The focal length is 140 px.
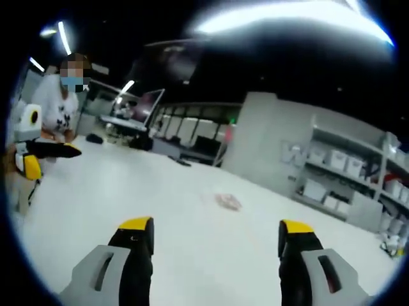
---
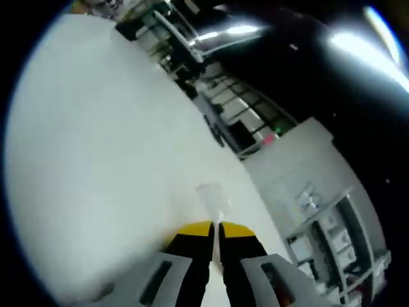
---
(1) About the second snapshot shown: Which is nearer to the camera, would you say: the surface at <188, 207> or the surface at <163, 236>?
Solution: surface at <163, 236>
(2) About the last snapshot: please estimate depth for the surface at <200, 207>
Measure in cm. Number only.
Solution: 15.1
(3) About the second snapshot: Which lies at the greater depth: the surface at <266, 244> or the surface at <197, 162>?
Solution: surface at <266, 244>
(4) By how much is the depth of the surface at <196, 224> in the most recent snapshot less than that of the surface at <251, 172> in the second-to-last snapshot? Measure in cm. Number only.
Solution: 263.6
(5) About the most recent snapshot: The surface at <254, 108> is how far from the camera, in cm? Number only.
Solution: 403.9
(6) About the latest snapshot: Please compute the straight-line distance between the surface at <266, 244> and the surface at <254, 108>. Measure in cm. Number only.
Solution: 434.6
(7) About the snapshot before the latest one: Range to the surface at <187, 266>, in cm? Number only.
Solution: 13.2
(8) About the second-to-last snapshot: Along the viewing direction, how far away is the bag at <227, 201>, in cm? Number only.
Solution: 39.3
